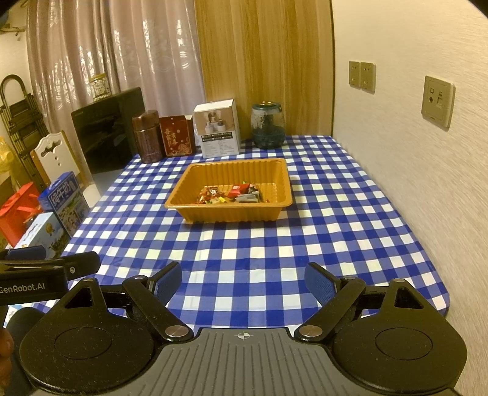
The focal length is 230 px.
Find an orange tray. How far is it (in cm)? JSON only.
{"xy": [268, 174], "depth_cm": 61.4}
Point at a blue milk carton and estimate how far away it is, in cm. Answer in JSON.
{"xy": [63, 198], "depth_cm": 83.6}
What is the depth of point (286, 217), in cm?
50.8
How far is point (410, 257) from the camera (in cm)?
36.0
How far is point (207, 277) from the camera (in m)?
0.393
